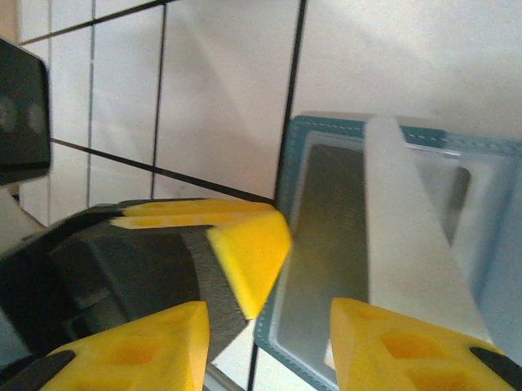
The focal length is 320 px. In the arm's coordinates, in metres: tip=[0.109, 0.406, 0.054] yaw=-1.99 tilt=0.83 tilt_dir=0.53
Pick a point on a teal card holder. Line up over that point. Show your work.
Teal card holder: at (334, 212)
Spot straight below the gripper: (338, 285)
Offset right in the image ≈ -0.001 m
Offset up in the image ≈ 0.028 m
Image right, in the arm's axes = (cos(yaw), sin(yaw)) = (cos(-1.99), sin(-1.99)) = (-0.407, -0.913)
Image up, in the arm's axes = (-sin(yaw), cos(yaw)) = (0.913, -0.407)
Move = offset right * image right + offset up * image up = -0.001 * (-0.407, -0.913) + 0.028 * (0.913, -0.407) = (0.026, -0.010) m
New position = tip + move = (0.109, 0.406) + (0.026, -0.010) = (0.135, 0.396) m
Length of the move = sqrt(0.026^2 + (-0.010)^2) = 0.028 m
Lined up before the move (within 0.02 m)? 0.028 >= 0.02, so no
